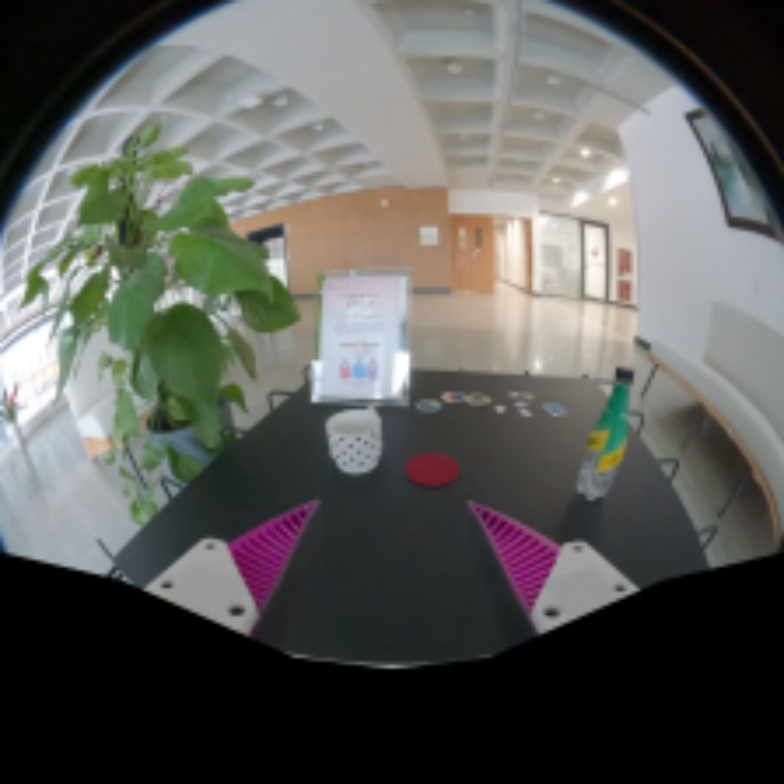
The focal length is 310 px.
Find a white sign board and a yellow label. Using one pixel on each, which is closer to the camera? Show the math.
White sign board: pixel (362, 337), depth ≈ 72.4 cm
Yellow label: pixel (610, 456), depth ≈ 34.5 cm
Compare the depths: 34.5 < 72.4
Answer: yellow label
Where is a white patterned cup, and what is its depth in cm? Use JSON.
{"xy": [355, 442], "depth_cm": 46.3}
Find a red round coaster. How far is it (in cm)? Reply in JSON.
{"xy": [432, 470], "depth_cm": 49.0}
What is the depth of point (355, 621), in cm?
24.5
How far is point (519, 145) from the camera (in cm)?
360.3
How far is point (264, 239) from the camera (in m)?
7.286
